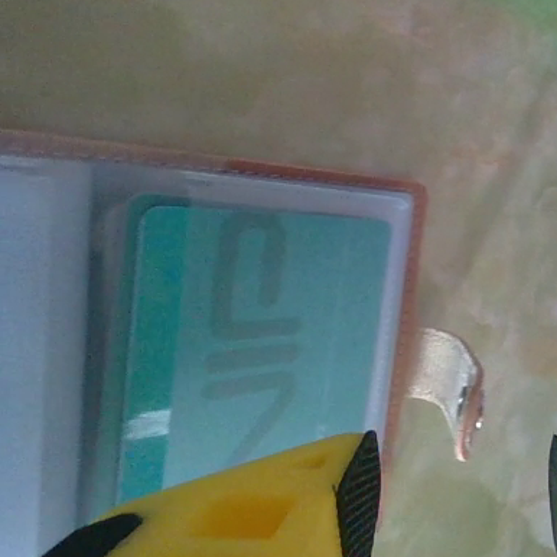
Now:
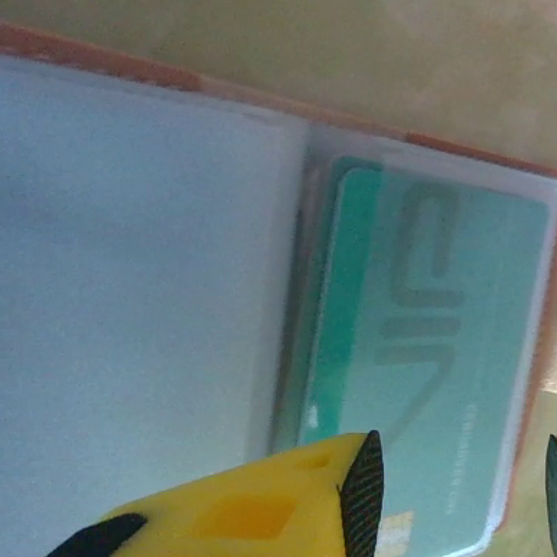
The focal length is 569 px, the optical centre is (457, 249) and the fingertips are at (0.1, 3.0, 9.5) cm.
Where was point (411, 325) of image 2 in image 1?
[241, 357]
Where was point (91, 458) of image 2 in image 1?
out of view
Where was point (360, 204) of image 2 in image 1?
[166, 242]
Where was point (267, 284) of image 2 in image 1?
[56, 336]
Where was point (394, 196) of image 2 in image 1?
[208, 231]
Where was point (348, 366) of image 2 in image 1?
[170, 405]
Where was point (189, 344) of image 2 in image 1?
out of view
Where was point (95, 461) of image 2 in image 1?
out of view
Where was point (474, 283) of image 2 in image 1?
[312, 308]
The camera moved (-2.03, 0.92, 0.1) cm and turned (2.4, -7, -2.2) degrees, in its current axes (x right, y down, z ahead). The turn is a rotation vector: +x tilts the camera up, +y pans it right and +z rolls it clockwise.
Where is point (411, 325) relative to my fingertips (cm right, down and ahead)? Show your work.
Match in image 1: (241, 357)
Lens distortion: small
With the camera's turn undone = (241, 357) rotated by (-2.4, 7, 2.2) degrees = (312, 370)
Shift in x = 312 - 411 = -99 px
Pixels from centre = 312 - 457 = -145 px
Depth = (focal length × move right - pixels from centre × move ahead) / shift = (569 × (-2.03) - (-145) × 0.1) / (-99) = (-1155.07 - (-14.5)) / (-99) = -1140.57 / (-99) = 11.5 cm
Right of the camera = (x - centre x) × depth / focal length = (411 - 457) × 11.5 / 569 = -0.9 cm
Down from the camera = (y - centre y) × depth / focal length = (325 - 249) × 11.5 / 569 = 1.5 cm
From the fingertips = (right, down, depth) - fingertips = (-0.9, 1.5, 11.5) - (0.1, 3.0, 9.5) = (-1.0, -1.5, 2.0) cm
Between the fingers? no
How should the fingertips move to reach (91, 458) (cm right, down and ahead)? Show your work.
Match in image 1: out of view, so can't triangulate
Depth by eye ≈ 7.6 cm
Right of the camera = (x - centre x) × depth / focal length = (91 - 457) × 7.6 / 569 = -4.9 cm
Down from the camera = (y - centre y) × depth / focal length = (458 - 249) × 7.6 / 569 = 2.8 cm
From the fingertips = (right, down, depth) - fingertips = (-4.9, 2.8, 7.6) - (0.1, 3.0, 9.5) = (-5.0, -0.2, -1.9) cm
Between the fingers? no
